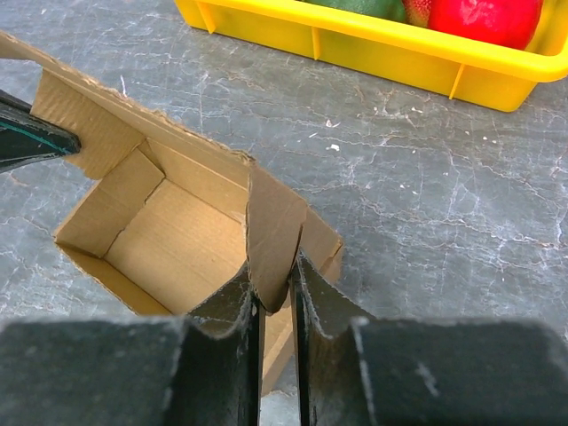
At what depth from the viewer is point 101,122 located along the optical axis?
0.753 ft

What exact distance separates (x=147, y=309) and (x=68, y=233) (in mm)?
85

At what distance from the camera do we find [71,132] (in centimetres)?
22.0

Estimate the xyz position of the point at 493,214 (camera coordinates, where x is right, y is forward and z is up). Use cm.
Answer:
(15.1, 24.6, -0.1)

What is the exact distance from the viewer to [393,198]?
0.265 m

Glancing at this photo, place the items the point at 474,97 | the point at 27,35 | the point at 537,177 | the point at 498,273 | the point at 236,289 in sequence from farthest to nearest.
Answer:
the point at 27,35
the point at 474,97
the point at 537,177
the point at 498,273
the point at 236,289

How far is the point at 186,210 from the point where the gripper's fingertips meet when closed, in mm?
161

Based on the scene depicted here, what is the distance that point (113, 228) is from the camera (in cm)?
28.7

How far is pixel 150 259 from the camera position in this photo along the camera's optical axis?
0.922 ft

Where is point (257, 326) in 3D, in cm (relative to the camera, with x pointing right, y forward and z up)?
(-0.7, 10.0, -3.3)

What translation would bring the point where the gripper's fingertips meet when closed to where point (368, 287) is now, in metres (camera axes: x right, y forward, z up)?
(0.062, 0.092, -0.034)

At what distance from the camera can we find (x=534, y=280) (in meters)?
0.225

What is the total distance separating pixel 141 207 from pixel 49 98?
116 mm

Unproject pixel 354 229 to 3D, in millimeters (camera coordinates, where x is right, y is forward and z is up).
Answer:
(54, 260, -12)

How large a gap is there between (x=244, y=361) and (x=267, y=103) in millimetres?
287

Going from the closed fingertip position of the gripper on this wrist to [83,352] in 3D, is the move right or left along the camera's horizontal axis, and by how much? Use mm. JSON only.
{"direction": "left", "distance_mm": 16}

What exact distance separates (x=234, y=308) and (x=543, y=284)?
0.229 meters

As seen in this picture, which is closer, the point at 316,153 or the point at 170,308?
the point at 170,308

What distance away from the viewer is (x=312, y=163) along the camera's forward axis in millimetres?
289

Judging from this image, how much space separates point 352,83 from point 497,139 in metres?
0.129

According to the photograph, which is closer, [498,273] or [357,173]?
[498,273]

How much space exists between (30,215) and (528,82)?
0.426m

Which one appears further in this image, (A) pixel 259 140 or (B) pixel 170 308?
(A) pixel 259 140

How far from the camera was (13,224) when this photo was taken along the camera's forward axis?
12.63 inches

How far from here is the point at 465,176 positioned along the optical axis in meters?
0.261

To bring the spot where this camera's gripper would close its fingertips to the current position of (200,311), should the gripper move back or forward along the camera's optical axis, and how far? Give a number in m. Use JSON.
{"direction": "back", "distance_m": 0.066}

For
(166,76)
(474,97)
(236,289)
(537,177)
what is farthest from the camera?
(166,76)
